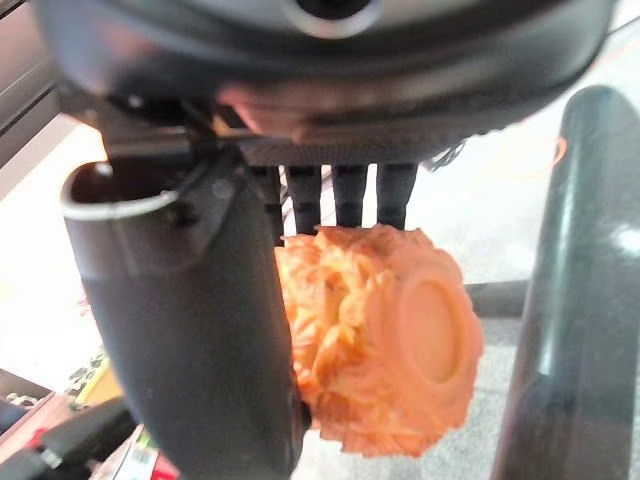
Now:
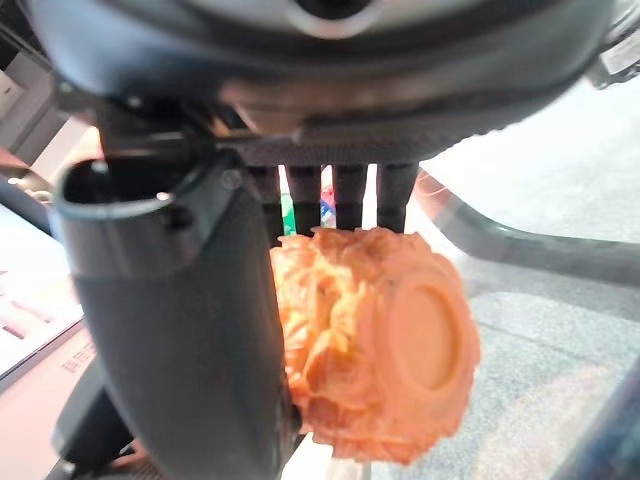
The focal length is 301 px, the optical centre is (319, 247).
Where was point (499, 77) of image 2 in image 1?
on the gripper
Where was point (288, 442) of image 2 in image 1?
on the gripper
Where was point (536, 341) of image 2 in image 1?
hidden
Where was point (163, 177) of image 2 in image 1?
on the gripper
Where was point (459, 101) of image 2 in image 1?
on the gripper
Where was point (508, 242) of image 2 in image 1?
hidden
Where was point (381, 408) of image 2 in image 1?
moved
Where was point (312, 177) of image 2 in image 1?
on the gripper
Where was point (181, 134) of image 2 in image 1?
on the gripper
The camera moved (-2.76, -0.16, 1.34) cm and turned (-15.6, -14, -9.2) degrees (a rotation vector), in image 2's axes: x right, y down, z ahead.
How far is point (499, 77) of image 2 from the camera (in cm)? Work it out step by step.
Match in image 1: it moves with the camera, so can't triangulate
Estimated depth ≈ 4.6 cm
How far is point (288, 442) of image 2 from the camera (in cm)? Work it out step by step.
Match in image 1: it moves with the camera, so can't triangulate
Estimated depth ≈ 8.0 cm
